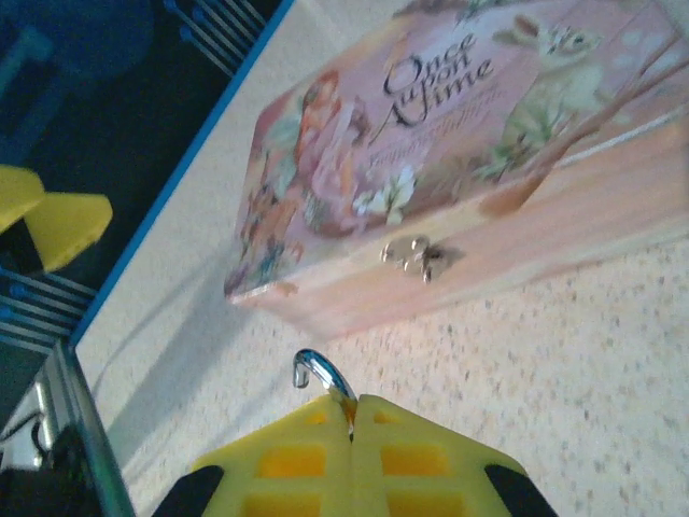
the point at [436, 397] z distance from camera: 9.3 inches
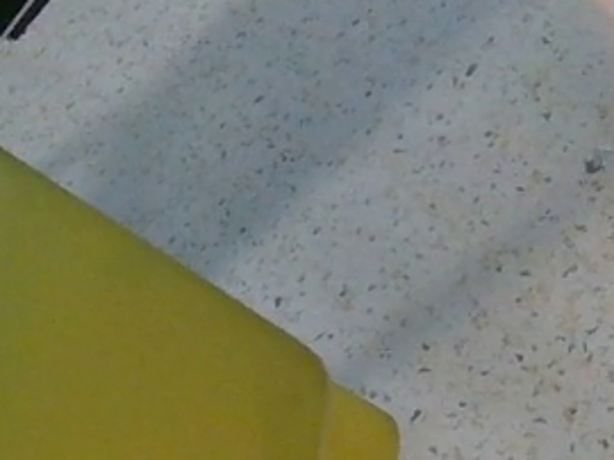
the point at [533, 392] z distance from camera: 9.8 inches
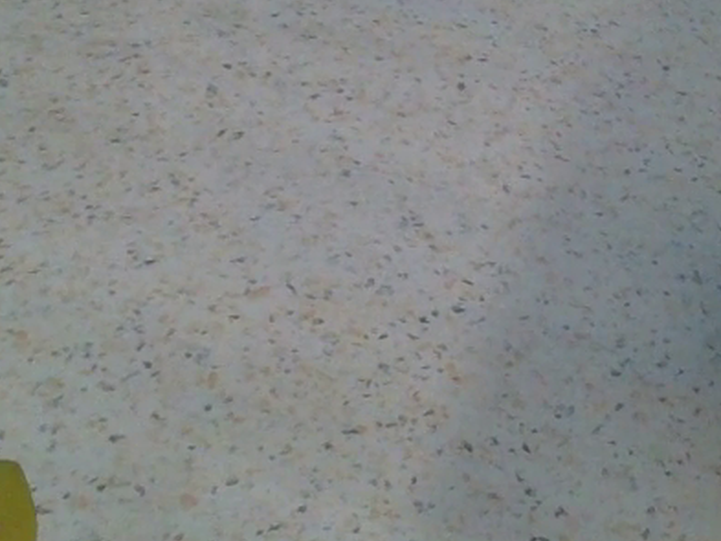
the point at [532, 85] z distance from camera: 11.9 inches
